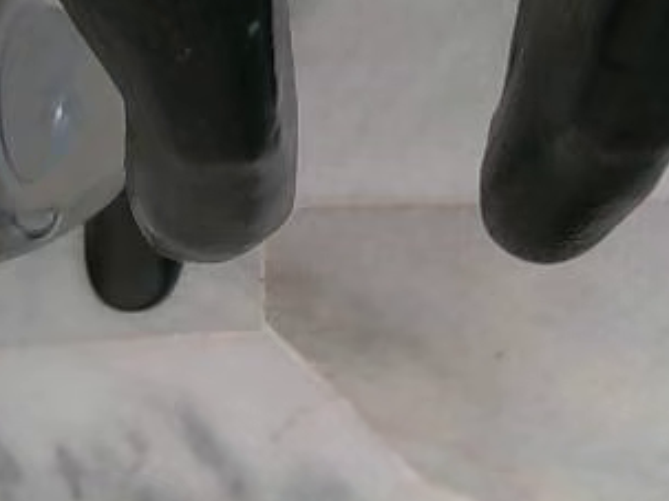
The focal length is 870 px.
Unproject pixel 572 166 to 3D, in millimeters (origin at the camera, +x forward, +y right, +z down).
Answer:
(82, 22, -8)

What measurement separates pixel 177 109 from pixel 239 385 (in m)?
0.555

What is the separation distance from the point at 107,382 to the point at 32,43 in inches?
14.33

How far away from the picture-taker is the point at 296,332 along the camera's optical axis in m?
0.611

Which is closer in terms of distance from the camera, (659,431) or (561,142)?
(561,142)

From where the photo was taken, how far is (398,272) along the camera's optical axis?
0.614m

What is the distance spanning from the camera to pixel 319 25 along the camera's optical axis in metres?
0.608

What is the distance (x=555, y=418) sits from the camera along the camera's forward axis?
62.3cm

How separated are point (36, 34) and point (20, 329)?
360 millimetres

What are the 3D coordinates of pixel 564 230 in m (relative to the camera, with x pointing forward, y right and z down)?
(0.096, 0.025, -0.002)

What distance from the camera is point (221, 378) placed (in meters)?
0.609

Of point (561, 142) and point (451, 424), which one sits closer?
point (561, 142)

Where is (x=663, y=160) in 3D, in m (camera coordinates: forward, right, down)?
(0.078, 0.029, -0.008)

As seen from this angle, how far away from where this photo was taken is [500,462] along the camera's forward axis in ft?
2.036

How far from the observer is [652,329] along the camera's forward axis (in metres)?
0.627

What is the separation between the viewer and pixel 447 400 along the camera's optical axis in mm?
618

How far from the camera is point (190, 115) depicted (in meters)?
0.069

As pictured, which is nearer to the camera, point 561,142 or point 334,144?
point 561,142

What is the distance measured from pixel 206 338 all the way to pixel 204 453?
0.263ft

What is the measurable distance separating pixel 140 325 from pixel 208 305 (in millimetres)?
50

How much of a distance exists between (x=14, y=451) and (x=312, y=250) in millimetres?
250
